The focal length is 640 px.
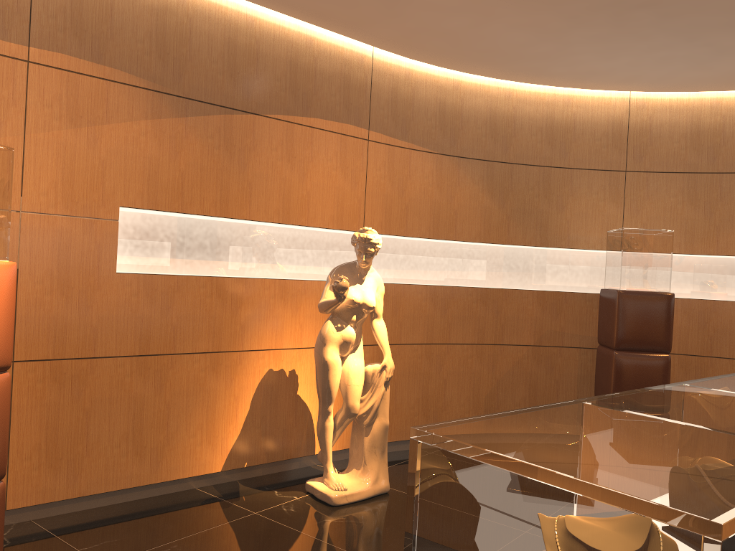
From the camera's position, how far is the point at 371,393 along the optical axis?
14.4 ft

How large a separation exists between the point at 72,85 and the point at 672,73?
456cm

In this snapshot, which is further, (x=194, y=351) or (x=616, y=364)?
(x=616, y=364)

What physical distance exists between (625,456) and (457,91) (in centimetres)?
487

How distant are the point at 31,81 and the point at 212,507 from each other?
274cm

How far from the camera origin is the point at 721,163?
5.74m

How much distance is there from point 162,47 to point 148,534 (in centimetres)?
292

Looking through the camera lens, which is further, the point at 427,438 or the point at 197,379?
the point at 197,379

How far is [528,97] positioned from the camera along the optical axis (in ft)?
19.2

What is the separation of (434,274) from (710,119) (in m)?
2.89

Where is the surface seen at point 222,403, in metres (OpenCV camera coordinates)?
(-1.00, 0.88, 4.38)

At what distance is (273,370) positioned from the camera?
15.2 ft

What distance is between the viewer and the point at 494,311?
5810 millimetres

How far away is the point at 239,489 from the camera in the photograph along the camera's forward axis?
436 cm

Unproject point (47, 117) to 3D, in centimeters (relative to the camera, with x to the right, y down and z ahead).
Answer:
(-181, -89, 359)

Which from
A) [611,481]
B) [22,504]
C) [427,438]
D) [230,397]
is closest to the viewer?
[611,481]

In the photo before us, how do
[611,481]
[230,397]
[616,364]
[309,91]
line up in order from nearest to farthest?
1. [611,481]
2. [230,397]
3. [309,91]
4. [616,364]

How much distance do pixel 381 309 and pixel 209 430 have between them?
1428 mm

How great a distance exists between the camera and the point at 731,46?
4.61 meters

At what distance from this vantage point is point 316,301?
16.0 ft

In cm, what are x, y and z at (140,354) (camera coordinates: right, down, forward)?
(-143, 50, 399)

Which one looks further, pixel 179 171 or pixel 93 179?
pixel 179 171

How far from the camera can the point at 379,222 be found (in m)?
5.25
